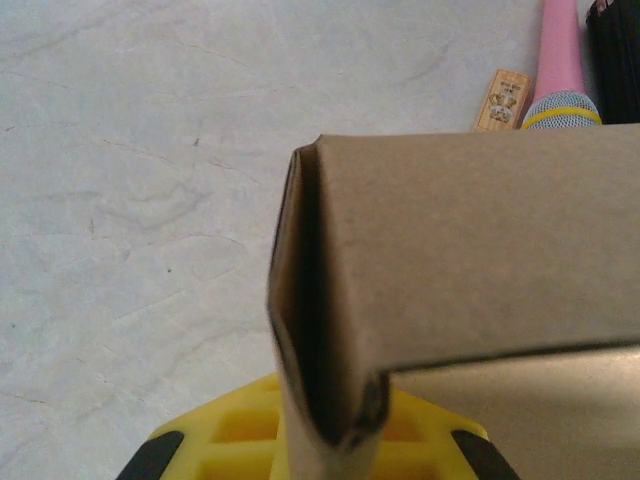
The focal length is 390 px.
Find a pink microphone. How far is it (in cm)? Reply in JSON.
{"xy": [561, 105], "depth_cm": 26.9}
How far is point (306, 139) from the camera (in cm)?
33.2
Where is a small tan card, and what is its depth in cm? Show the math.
Position in the image: (505, 100)
Endpoints: (486, 97), (521, 111)
Span in the image = √((521 − 486)² + (111 − 97)²) = 38 px
True span ≈ 2.9 cm
Depth = focal length × true span ÷ span in the image = 390 × 2.9 ÷ 38 = 29.8 cm
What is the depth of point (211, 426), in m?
0.065
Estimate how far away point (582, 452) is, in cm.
13.4
